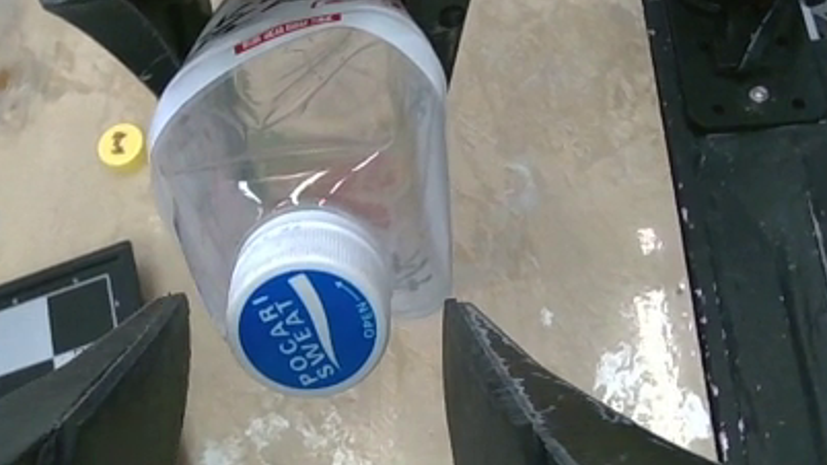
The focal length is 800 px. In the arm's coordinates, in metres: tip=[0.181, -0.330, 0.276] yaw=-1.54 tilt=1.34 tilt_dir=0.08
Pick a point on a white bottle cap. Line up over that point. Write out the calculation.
White bottle cap: pixel (309, 284)
Going straight down, the gripper lands at: (312, 319)
Error right in the picture ≈ 0.002 m
Error up in the picture ≈ 0.003 m
Picture right, in the arm's axes = (cos(yaw), sin(yaw)) = (cos(-1.54), sin(-1.54)) = (0.031, -1.000)
Picture up, in the arm's axes = (-sin(yaw), cos(yaw)) = (1.000, 0.031)
Move = error right × picture right + error up × picture up = 0.002 × (0.031, -1.000) + 0.003 × (1.000, 0.031) = (0.003, -0.002) m
Target = tip + move = (0.181, -0.330) + (0.003, -0.002) = (0.184, -0.332) m
Distance to move = √(0.003² + (-0.002)²) = 0.004 m
Already lined up (within 0.02 m)? 0.004 < 0.02, so yes
